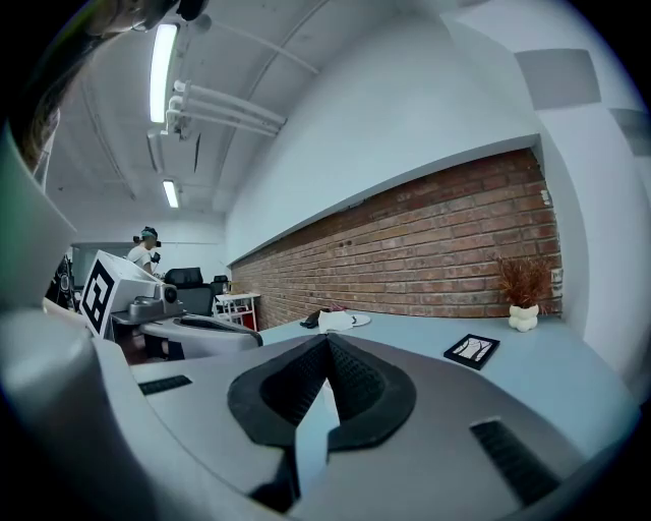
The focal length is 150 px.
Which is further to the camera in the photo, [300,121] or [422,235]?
[300,121]

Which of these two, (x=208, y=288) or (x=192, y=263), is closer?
(x=208, y=288)

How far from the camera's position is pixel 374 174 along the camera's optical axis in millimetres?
702

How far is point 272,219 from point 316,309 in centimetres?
105.1

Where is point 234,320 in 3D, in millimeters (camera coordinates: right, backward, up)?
(-1434, -2090, -954)

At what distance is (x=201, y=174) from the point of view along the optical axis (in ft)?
8.240

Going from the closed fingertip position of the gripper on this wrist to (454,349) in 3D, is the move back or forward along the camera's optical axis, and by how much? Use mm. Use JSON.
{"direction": "forward", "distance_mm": 218}

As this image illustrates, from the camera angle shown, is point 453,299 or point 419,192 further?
point 419,192

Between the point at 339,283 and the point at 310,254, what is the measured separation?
387mm

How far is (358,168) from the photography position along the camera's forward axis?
0.773 meters

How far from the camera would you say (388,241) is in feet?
2.634

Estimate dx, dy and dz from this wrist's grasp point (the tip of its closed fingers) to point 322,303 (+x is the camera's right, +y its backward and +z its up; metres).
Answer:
(-0.023, -1.081, -0.304)

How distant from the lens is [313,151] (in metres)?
1.065

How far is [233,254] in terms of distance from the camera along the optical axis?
3.208m

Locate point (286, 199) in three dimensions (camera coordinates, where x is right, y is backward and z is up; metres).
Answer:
(-0.379, -1.364, 0.551)

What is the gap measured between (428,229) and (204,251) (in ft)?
16.790

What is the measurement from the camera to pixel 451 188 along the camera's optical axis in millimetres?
553

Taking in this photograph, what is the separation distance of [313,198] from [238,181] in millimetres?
3051

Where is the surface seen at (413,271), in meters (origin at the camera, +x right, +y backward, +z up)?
(0.429, -0.702, -0.062)

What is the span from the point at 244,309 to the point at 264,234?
4.161 ft

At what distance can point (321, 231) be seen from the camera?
119.5 cm

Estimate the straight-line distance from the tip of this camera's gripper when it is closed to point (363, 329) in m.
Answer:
0.615

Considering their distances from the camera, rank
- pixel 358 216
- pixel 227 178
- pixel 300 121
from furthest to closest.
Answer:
pixel 227 178 > pixel 300 121 > pixel 358 216

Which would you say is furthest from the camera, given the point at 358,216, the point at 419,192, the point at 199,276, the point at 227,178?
the point at 227,178

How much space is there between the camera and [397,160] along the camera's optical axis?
2.005 ft

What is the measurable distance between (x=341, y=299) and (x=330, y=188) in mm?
749

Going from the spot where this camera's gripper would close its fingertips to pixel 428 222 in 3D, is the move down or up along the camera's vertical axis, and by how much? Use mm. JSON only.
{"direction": "up", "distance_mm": 226}
